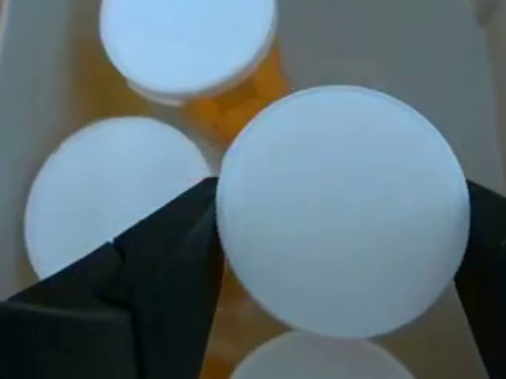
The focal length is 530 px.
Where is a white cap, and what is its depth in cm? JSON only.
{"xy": [345, 215], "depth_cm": 9.0}
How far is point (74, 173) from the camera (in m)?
0.115
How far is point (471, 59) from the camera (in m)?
0.175
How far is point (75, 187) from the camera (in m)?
0.114
